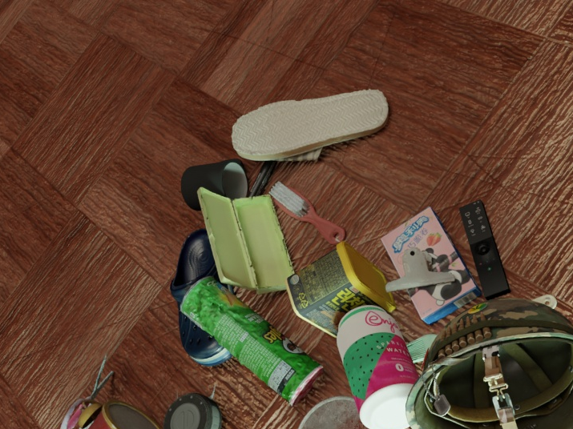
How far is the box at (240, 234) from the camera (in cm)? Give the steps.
Opposite edges: (198, 189), (285, 289)
Physical span parallel to the image plane ≈ 21.0 cm
Apparent span = √((285 - 198)² + (289 - 189)²) = 133 px
Focal length ≈ 740 px
Distance from the camera = focal length × physical span / apparent span = 740 × 21.0 / 133 = 116.8 cm
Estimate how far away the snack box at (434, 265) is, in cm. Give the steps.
Opposite edges: (397, 227), (449, 314)
Physical span parallel to the image plane ≈ 14.4 cm
Apparent span = √((449 - 397)² + (314 - 227)²) = 101 px
Distance from the camera = focal length × physical span / apparent span = 740 × 14.4 / 101 = 105.5 cm
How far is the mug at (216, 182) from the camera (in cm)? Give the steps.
Opposite edges: (181, 192), (245, 173)
Physical span parallel to the image plane ≈ 11.7 cm
Apparent span = √((245 - 181)² + (192 - 173)²) = 67 px
Distance from the camera = focal length × physical span / apparent span = 740 × 11.7 / 67 = 129.2 cm
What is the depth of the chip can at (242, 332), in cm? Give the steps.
Opposite edges: (189, 288), (309, 387)
Physical span parallel to the image plane ≈ 22.5 cm
Apparent span = √((309 - 189)² + (387 - 288)²) = 156 px
Distance from the camera = focal length × physical span / apparent span = 740 × 22.5 / 156 = 106.7 cm
